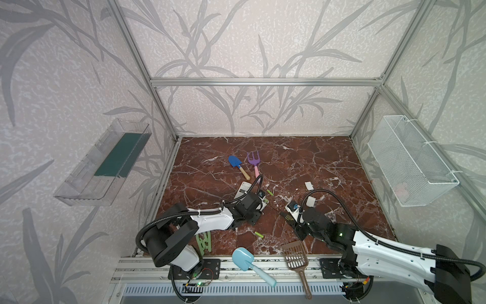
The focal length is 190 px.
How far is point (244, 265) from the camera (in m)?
0.765
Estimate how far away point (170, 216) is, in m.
0.445
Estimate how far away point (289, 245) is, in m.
0.816
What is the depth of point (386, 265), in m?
0.566
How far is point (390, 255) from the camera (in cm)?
49.5
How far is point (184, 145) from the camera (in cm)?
120.1
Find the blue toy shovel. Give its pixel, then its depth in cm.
(234, 161), 112.6 cm
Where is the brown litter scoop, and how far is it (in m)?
(295, 253), 0.797 m
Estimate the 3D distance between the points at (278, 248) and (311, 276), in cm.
16.0
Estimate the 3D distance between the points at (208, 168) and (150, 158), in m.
0.313
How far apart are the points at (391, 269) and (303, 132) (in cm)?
87.7
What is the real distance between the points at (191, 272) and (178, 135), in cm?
87.9
